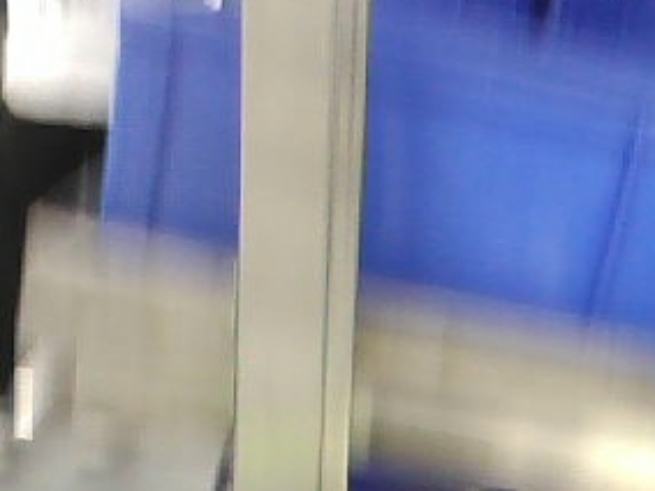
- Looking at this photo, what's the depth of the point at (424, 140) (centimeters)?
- 69.7 cm
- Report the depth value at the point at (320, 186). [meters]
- 0.601 m
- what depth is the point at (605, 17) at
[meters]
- 1.113 m
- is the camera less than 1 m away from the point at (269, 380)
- Yes
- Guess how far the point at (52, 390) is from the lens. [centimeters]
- 69.4 cm
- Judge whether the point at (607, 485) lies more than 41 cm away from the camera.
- Yes
